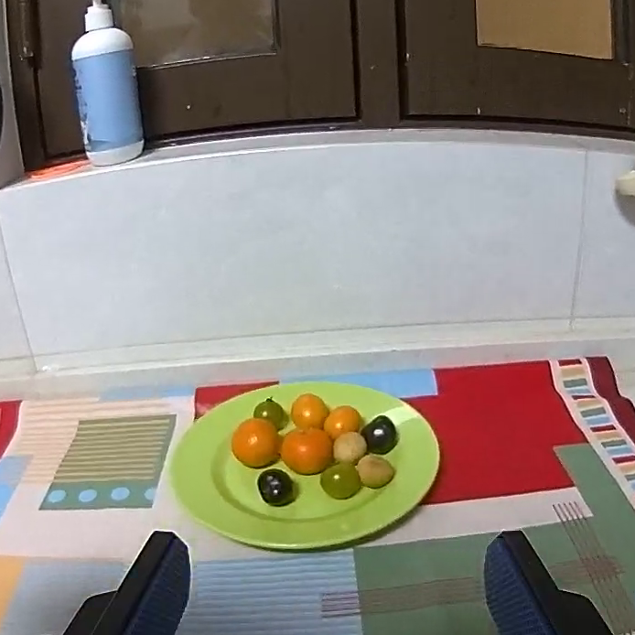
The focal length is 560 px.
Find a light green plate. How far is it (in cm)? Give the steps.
Location: (214, 483)
Endpoints: (168, 470), (438, 462)
Span in pixels = sqrt((438 - 168)**2 + (470 - 462)**2) = 270 px
Real span ~ 21.6 cm
Depth = focal length * real span / span in pixels = 560 * 21.6 / 270 = 44.8 cm
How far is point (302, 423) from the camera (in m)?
0.491
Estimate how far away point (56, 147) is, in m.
0.501
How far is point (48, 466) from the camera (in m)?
0.476
